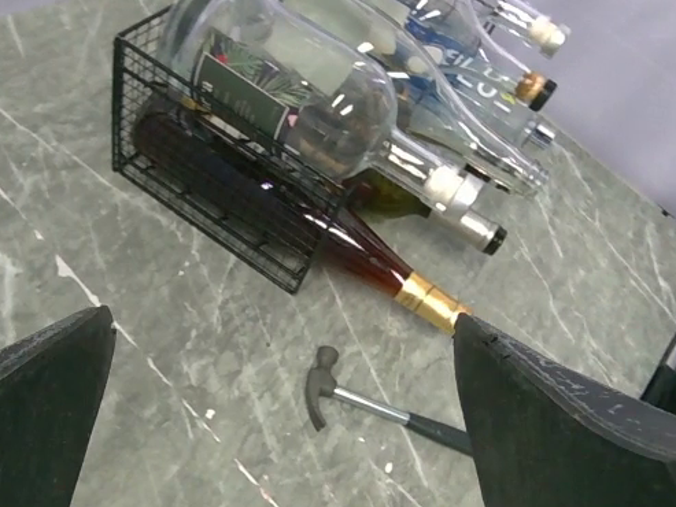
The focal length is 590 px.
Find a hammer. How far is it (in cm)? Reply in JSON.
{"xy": [429, 429], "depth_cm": 47.0}
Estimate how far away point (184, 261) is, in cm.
50.3
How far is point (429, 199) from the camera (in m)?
0.406
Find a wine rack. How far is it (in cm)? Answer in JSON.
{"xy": [276, 245], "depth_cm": 51.3}
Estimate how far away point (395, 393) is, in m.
0.490
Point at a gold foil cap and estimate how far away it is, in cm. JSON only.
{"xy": [433, 306], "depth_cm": 48.9}
